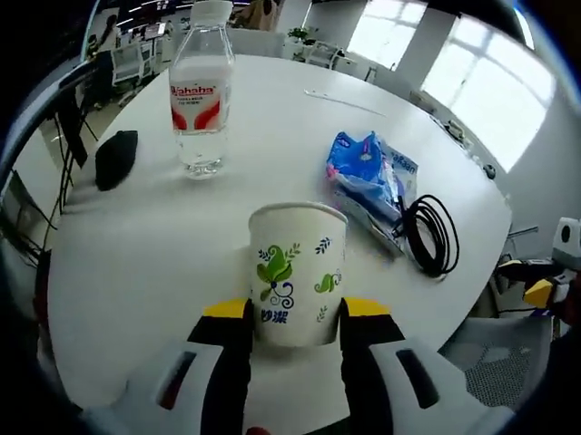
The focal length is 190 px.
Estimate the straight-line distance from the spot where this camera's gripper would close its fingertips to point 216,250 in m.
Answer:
0.07

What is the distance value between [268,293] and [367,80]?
3616 mm

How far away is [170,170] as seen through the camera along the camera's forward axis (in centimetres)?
18.0

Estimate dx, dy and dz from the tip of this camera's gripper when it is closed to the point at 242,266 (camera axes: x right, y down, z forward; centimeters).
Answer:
(-4.1, -0.9, 2.4)

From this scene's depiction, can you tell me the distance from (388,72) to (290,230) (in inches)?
71.59

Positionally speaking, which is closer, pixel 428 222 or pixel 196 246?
pixel 196 246

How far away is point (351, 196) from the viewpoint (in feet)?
0.65

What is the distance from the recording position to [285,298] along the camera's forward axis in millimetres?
88

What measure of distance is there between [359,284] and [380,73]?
1.75m

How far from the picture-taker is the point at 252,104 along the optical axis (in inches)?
12.33

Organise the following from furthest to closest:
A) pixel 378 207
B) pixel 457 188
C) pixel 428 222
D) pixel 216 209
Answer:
1. pixel 457 188
2. pixel 428 222
3. pixel 378 207
4. pixel 216 209

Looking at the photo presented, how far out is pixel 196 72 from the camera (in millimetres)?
94

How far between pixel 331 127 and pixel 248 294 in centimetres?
31.8

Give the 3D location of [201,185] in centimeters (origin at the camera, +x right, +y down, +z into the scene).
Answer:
(-9.9, -3.2, 18.1)

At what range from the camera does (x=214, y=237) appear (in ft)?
0.51

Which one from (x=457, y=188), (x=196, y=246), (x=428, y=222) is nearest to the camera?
(x=196, y=246)

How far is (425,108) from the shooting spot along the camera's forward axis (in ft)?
5.77

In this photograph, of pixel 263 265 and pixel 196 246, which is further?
pixel 196 246

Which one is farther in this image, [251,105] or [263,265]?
[251,105]

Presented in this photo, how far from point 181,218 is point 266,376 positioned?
151 millimetres

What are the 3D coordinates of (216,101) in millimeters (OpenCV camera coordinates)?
(-62, -89, 120)

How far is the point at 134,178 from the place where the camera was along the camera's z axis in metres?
0.16

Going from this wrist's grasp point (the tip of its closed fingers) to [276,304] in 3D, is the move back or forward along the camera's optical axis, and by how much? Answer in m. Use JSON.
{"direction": "back", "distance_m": 0.036}

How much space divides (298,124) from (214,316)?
1.009 feet

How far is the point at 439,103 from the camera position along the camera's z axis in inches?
68.66

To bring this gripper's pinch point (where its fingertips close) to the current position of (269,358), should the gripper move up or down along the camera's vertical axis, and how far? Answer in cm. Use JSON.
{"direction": "down", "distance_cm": 5.4}

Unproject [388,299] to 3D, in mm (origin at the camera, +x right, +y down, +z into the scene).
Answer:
(93, 84, 163)
